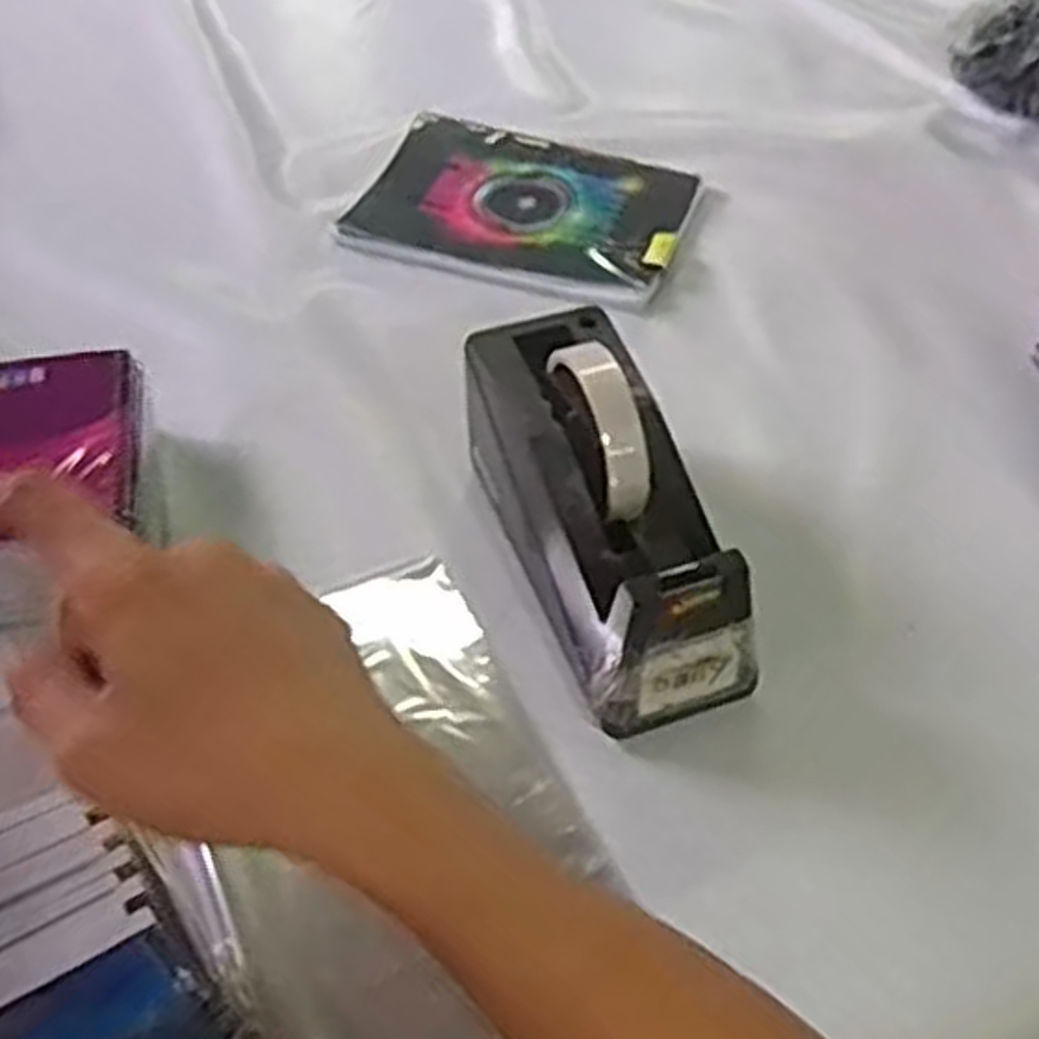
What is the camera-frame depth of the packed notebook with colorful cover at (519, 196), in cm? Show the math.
Edge pixels: (375, 177), (680, 247)
True size across the view ≈ 21.6 cm
Size in the image = √((680 - 375)² + (247 - 177)²) = 313 px
Focal length ≈ 1210 px
Depth = focal length × true size / size in the image = 1210 × 21.6 / 313 = 83.5 cm
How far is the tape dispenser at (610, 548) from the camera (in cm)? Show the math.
Edge pixels: (511, 322), (701, 713)
True size across the view ≈ 21.0 cm
Size in the image = √((701 - 511)² + (713 - 322)²) = 435 px
Depth = focal length × true size / size in the image = 1210 × 21.0 / 435 = 58.4 cm
